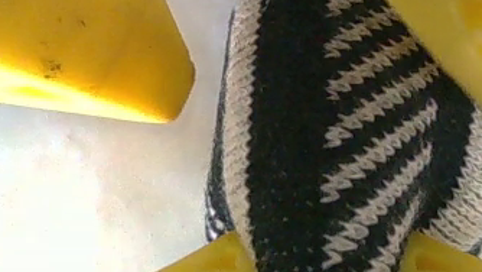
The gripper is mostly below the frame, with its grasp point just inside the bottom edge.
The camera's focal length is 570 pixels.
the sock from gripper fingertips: 28 millimetres
